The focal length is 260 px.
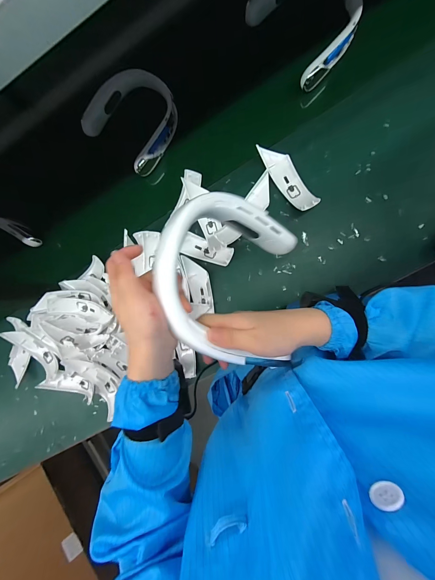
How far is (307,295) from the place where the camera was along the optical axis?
1.159ft

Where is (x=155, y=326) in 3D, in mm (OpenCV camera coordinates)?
(-60, 36, 247)

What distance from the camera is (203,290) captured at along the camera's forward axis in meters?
0.604

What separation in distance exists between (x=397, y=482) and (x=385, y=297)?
17.4 cm

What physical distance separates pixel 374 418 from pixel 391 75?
695mm

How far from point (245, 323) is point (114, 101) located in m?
0.670

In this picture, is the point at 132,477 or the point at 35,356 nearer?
the point at 132,477

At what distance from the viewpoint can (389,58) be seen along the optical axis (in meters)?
0.555

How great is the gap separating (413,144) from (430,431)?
0.568m

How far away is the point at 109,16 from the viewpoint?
0.623 meters

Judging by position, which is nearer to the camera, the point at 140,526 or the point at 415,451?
the point at 415,451

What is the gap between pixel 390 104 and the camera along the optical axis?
0.527m

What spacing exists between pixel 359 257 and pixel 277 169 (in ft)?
0.863

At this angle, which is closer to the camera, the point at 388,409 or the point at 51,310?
the point at 388,409

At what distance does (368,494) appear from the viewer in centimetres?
16.9

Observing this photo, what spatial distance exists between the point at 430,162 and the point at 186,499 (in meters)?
0.706

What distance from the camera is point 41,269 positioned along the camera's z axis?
737mm

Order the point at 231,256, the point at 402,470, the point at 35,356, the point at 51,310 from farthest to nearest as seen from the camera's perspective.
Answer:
the point at 35,356 > the point at 51,310 > the point at 231,256 > the point at 402,470

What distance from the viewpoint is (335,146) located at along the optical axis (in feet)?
1.819

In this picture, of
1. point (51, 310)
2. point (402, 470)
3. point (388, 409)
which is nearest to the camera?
point (402, 470)

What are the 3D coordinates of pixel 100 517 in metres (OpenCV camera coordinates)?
(-0.128, 0.248, 0.277)

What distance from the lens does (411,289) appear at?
276 millimetres

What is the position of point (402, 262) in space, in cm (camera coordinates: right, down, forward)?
(38.8, -5.8, 53.6)
